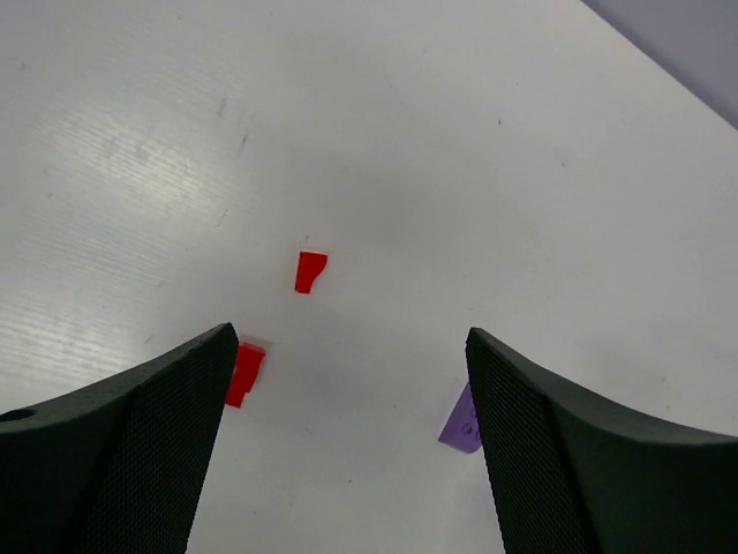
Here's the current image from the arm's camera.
> Is the spot at pixel (284, 524) nearer than 17 centimeters to the camera or not?
No.
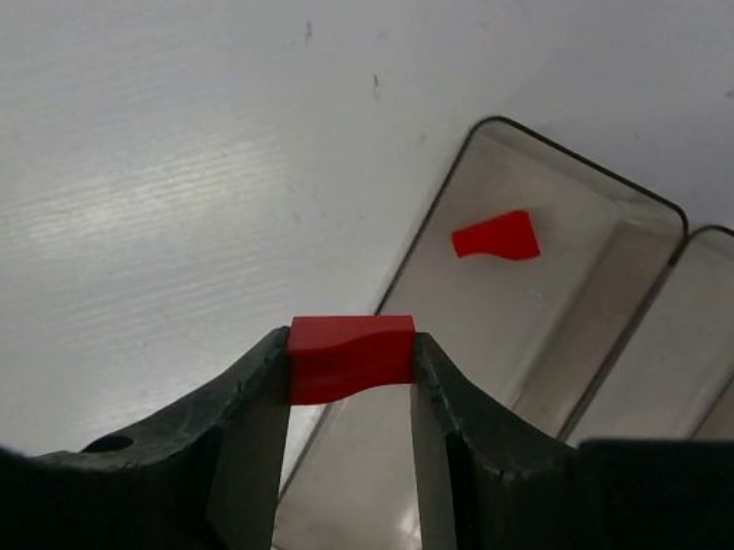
> Is the spot at pixel (440, 513) nearer than 6 centimeters to the camera or not?
No.
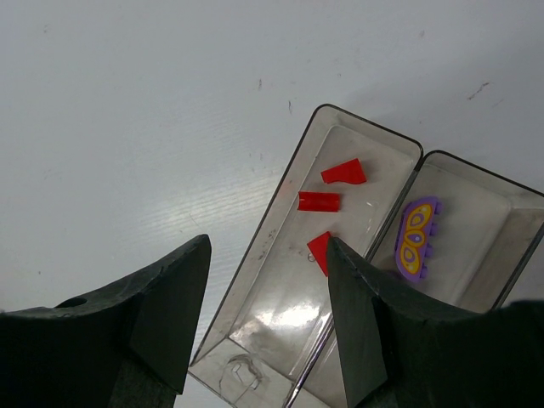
> Is the spot at pixel (263, 226) nearer than 10 centimeters to the camera or not?
No.
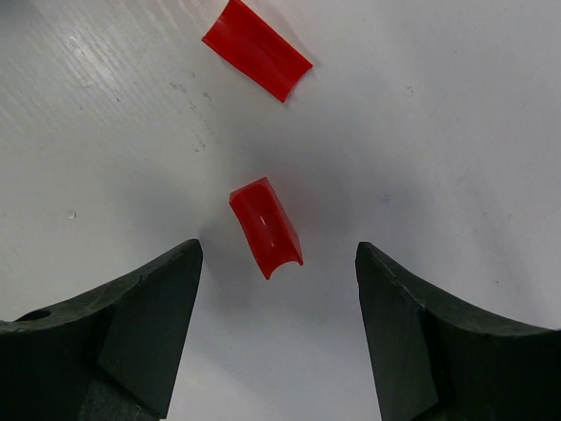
> Is the spot at pixel (233, 152) nearer than 30 centimeters to the camera or not?
Yes.
